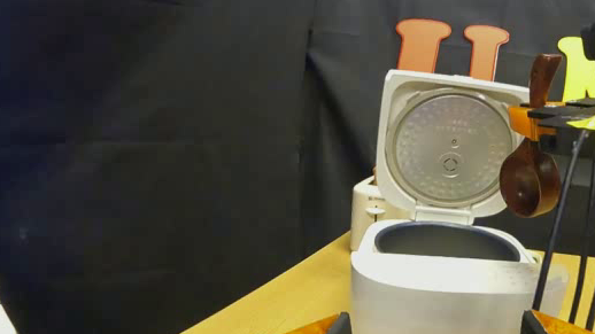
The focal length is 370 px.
<question>For this photo, is the white container located at (x=365, y=211) or the point at (x=153, y=157) closer to the camera?</question>
<answer>The white container located at (x=365, y=211) is closest.</answer>
<question>Please report the distance between the lens and the point at (x=272, y=124). In m, please.</question>
<answer>Maybe 1.004 meters.</answer>
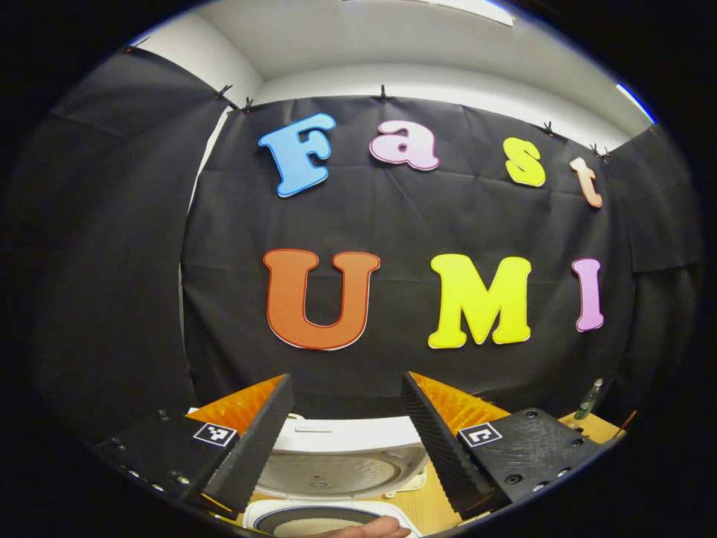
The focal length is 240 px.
<question>For this photo, is the point at (x=485, y=263) or the point at (x=273, y=388) closer to the camera?</question>
<answer>The point at (x=273, y=388) is closest.</answer>
<question>Please report the distance between the lens and the point at (x=453, y=273). In m, please.</question>
<answer>Maybe 0.602 meters.</answer>
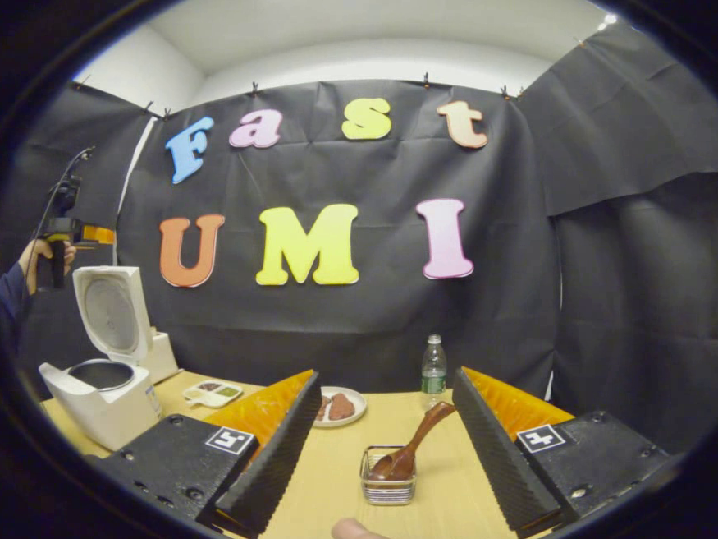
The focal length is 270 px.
<question>For this photo, is the little sectioned dish located at (x=212, y=393) or the wooden spoon located at (x=423, y=430) closer to the camera?</question>
<answer>The wooden spoon is closest.</answer>
<question>Please report the distance between the lens and the plate located at (x=359, y=406). In m, please.</question>
<answer>Maybe 0.588 meters.</answer>
